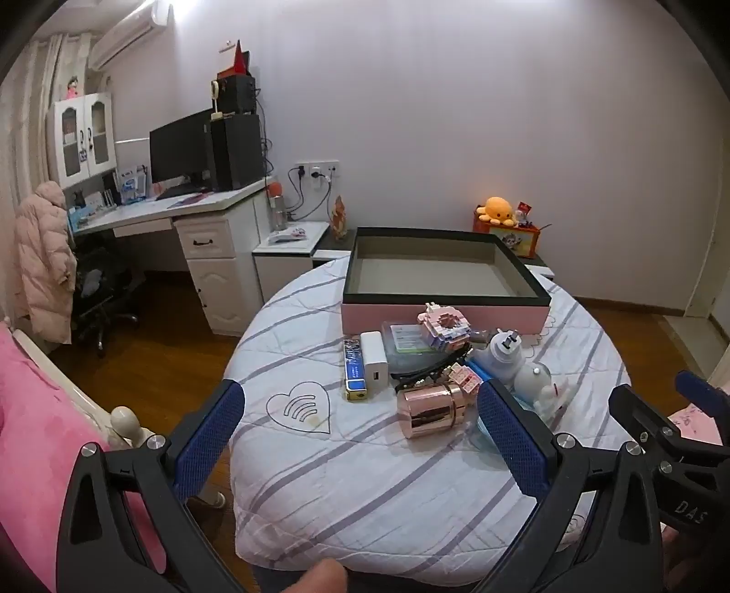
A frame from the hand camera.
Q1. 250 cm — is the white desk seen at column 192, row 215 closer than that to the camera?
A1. yes

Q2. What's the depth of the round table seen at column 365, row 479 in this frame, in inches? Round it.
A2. Close to 8 in.

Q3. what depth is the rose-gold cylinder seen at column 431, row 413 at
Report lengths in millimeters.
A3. Around 219 mm.

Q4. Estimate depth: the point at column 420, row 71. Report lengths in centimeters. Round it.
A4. Looks like 102 cm.

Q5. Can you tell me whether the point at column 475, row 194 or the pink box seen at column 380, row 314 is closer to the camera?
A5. The pink box seen at column 380, row 314 is closer.

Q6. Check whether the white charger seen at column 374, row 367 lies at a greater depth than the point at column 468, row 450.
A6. yes

